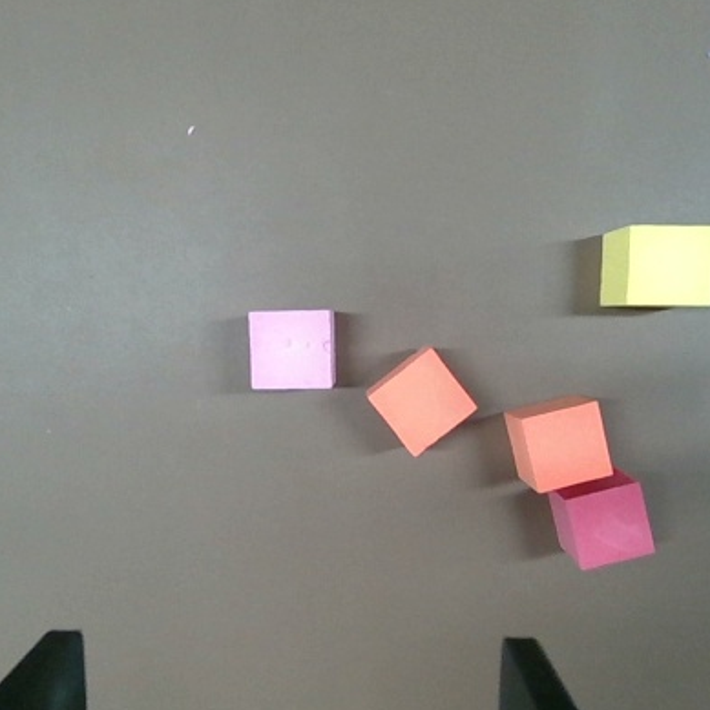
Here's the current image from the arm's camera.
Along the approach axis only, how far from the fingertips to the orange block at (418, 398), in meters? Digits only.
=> 0.382
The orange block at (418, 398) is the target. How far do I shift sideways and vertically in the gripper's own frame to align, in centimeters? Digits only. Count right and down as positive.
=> (7.1, -3.5)
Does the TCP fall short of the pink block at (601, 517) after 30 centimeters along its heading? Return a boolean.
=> True
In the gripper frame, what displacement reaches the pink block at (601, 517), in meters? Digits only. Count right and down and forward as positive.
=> (0.215, 0.058, 0.384)
